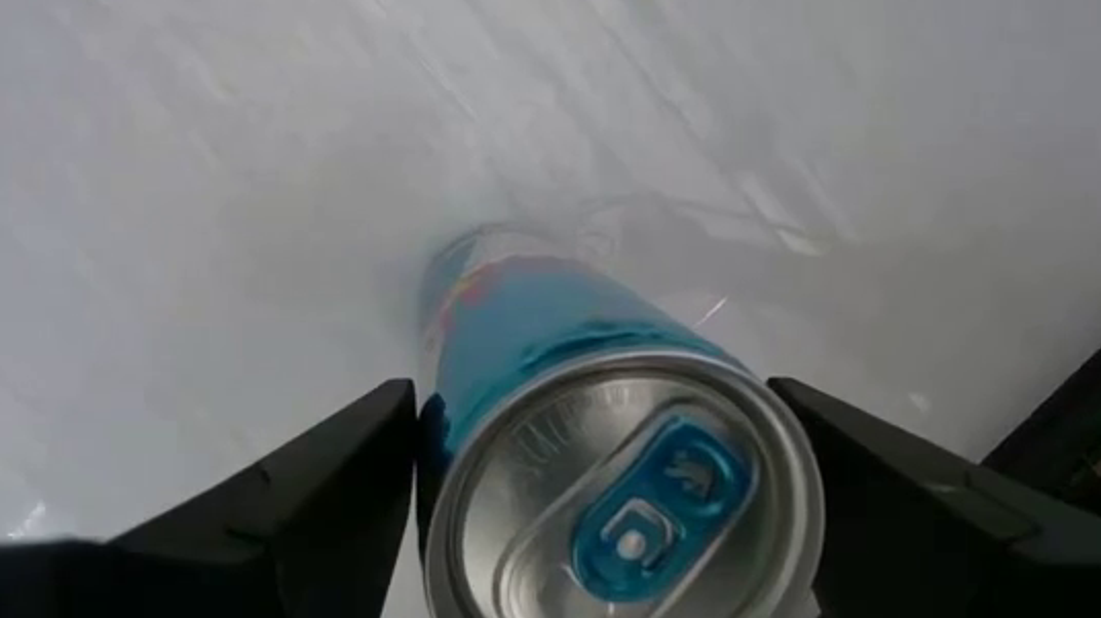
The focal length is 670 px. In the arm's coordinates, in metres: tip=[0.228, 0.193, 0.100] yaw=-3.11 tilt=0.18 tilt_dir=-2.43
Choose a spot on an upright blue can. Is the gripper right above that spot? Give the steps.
Upright blue can: pixel (611, 483)
Where the gripper would land: (600, 409)
Gap right in the picture ≈ -0.005 m
Gap up in the picture ≈ 0.001 m
Picture right, in the arm's axes = (cos(yaw), sin(yaw)) = (cos(-3.11), sin(-3.11)) = (-1.000, -0.032)
Picture up, in the arm's axes = (-sin(yaw), cos(yaw)) = (0.032, -1.000)
Move = gap right × picture right + gap up × picture up = -0.005 × (-1.000, -0.032) + 0.001 × (0.032, -1.000) = (0.005, -0.001) m
Goal = tip + move = (0.228, 0.193) + (0.005, -0.001) = (0.233, 0.192) m
Distance to move = √(0.005² + (-0.001)²) = 0.005 m
Lined up (within 0.02 m)? 0.005 < 0.02, so yes
